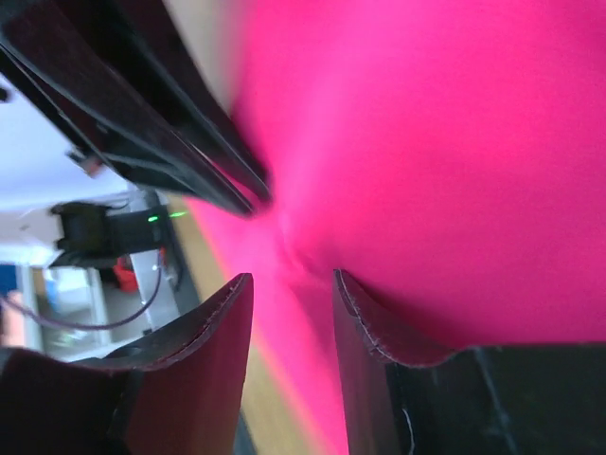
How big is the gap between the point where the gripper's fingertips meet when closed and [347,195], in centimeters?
4.1

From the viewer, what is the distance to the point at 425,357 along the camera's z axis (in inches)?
2.63

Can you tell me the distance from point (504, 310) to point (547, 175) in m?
0.042

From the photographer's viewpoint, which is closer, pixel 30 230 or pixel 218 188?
pixel 218 188

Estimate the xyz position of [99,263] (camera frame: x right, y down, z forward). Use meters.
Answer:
(-0.280, 0.045, 0.508)

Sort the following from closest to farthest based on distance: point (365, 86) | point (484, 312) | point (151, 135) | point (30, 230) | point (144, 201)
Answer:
point (484, 312) → point (365, 86) → point (151, 135) → point (30, 230) → point (144, 201)

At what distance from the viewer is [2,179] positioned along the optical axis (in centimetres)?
69.6

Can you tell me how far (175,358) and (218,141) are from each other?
0.434ft

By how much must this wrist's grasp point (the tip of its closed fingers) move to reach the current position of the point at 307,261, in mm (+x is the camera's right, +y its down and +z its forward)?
(6, -4, 40)

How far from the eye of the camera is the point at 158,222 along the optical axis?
0.547m

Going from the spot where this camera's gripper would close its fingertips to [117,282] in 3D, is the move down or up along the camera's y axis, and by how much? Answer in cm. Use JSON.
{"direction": "down", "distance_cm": 30.0}

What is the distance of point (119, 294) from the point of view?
89.99 inches

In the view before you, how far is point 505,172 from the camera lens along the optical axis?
105 millimetres

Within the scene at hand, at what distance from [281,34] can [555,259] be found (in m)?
0.149

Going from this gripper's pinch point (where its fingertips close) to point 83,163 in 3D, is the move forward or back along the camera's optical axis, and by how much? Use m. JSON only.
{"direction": "forward", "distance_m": 0.051}

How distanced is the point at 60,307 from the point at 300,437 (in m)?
2.325

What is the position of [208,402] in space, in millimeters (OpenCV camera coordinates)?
(-21, 37, 81)

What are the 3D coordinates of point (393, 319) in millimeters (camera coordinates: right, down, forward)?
(22, 22, 93)

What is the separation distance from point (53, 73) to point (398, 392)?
6.27 inches

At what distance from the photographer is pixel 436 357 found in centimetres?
6.6

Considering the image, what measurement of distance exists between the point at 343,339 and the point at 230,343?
32mm

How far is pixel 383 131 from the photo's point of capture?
13.6cm

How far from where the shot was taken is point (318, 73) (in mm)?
160

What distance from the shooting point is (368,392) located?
2.54 inches

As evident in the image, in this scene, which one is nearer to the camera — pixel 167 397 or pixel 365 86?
pixel 167 397

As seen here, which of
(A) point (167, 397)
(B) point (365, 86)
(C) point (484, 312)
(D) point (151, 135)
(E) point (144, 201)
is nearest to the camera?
(A) point (167, 397)
